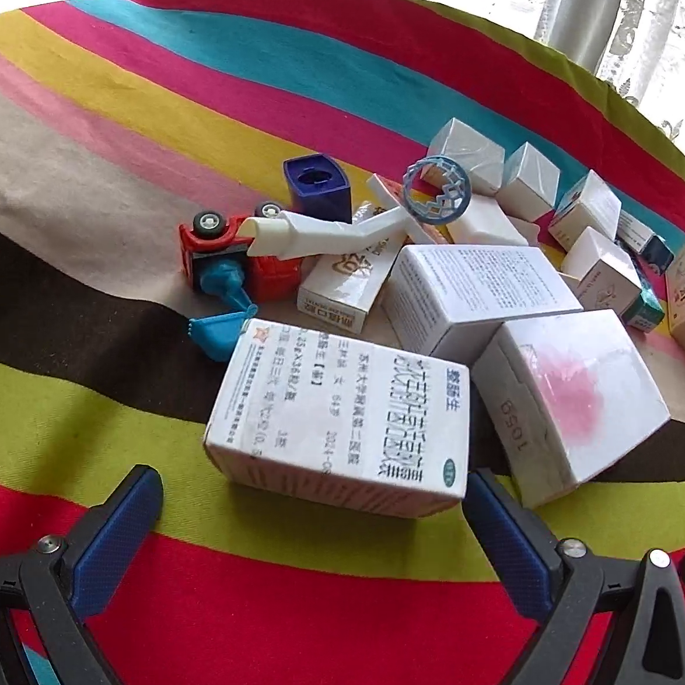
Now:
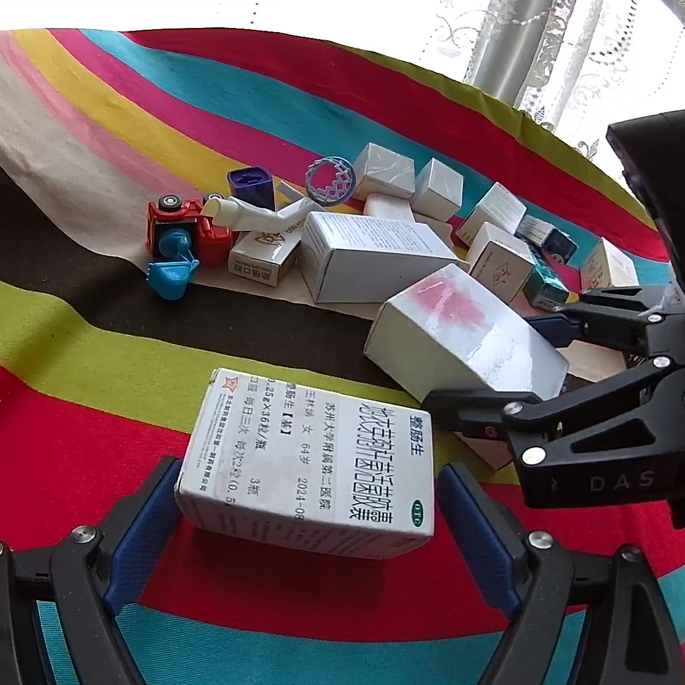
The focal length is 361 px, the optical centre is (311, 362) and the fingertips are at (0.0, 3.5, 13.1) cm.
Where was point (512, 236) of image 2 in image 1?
[613, 244]
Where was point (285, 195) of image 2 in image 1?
[362, 196]
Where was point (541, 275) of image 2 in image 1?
[643, 296]
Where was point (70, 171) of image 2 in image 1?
[65, 191]
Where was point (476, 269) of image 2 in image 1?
[581, 288]
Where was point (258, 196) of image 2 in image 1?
[329, 203]
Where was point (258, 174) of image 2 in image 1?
[324, 168]
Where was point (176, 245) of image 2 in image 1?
[224, 283]
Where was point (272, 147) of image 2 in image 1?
[333, 122]
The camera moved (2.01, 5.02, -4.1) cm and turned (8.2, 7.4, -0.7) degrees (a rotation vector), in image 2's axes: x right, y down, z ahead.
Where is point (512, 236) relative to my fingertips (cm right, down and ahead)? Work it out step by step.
Same point in image 1: (613, 244)
Lens distortion: too large to triangulate
Depth: about 23.5 cm
Right of the camera: about 15.6 cm
Down from the camera: about -9.8 cm
Offset = (right, down, depth) - fingertips = (15.6, -9.8, 23.5) - (0.0, 3.5, 13.1) = (15.6, -13.3, 10.4) cm
Would closing now pinch that exact spot? no
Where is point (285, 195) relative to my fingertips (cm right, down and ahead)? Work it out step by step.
Same point in image 1: (362, 196)
Lens distortion: large, but it mostly cancels out here
Without the rotation = (362, 196) rotated by (-8.2, -7.4, 0.7) degrees = (315, 257)
Parallax in y = 257 - 195 = 62 px
Pixels from centre = 257 - 362 = -105 px
Depth = (focal length * move down - pixels from centre * move ahead) / parallax = (361 * 5.02 - (-105) * (-4.1)) / 62 = (1812.22 - 430.5) / 62 = 1381.72 / 62 = 22.3 cm
Right of the camera: about -1.8 cm
Down from the camera: about -11.3 cm
Offset = (right, down, depth) - fingertips = (-1.8, -11.3, 22.3) - (0.0, 3.5, 13.1) = (-1.8, -14.8, 9.2) cm
Would closing now pinch that exact spot? no
